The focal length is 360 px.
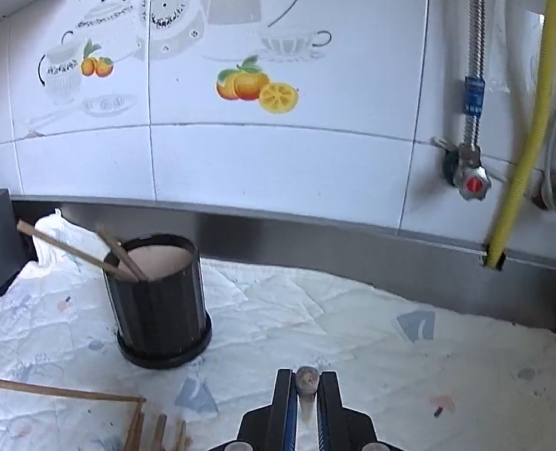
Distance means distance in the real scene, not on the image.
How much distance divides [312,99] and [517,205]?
0.858 ft

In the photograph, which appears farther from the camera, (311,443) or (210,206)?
(210,206)

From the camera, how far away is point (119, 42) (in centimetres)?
41.4

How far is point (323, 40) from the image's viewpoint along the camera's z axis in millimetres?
360

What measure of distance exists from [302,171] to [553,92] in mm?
309

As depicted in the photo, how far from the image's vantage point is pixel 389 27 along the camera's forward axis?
0.334m

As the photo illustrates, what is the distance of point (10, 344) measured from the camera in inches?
14.13

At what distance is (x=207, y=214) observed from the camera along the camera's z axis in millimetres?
450

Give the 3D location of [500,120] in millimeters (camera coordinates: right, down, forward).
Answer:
(241, -127, 334)

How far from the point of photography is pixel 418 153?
14.90 inches

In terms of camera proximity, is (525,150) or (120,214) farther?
(120,214)

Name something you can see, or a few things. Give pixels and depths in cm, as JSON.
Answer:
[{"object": "black ribbed holder", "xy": [159, 308], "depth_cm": 32.6}]

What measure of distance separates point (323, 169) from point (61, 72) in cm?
43.1

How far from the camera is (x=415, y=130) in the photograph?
1.216 ft

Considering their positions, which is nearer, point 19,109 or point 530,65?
point 530,65

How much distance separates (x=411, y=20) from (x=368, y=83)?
0.294 feet

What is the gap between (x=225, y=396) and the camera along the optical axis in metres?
0.320

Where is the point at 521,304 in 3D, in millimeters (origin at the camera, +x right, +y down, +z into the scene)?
(308, 90, 373)
